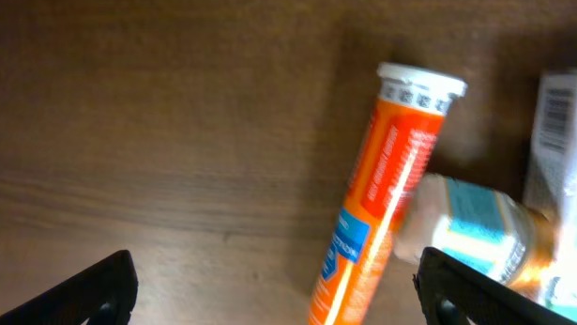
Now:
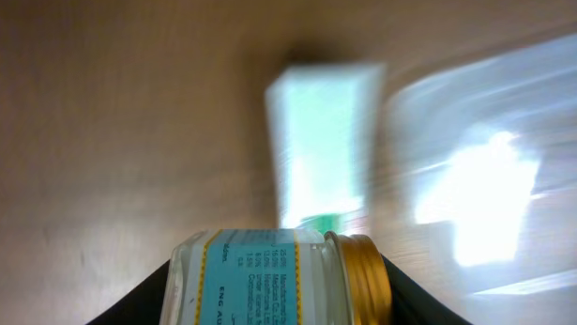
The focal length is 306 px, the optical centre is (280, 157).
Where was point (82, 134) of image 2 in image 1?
[319, 93]
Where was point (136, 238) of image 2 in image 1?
hidden
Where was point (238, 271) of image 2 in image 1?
moved
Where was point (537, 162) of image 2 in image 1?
out of view
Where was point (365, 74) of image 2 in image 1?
out of view
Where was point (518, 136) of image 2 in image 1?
out of view
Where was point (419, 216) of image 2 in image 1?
out of view
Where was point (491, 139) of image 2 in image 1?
out of view
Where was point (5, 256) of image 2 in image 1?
[163, 235]
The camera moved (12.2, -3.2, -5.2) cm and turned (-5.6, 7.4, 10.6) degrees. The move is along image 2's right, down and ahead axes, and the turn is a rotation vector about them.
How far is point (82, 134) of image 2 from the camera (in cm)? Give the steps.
Match in image 1: (319, 93)
Lens distortion: small
Without the rotation = (319, 93) rotated by (5.6, -7.4, -10.6) degrees = (264, 59)
Shift in x = 264 - 82 = 182 px
Pixels from centre = 264 - 280 = -16 px
Depth = (focal length · move right - pixels from centre · move ahead) / shift = (306 · 12.2 - (-16) · (-5.2)) / 182 = (3733.2 - 83.2) / 182 = 3650 / 182 = 20.1 cm
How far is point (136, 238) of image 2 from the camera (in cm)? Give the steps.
Match in image 1: hidden, so can't triangulate
Depth by eye ≈ 22.8 cm
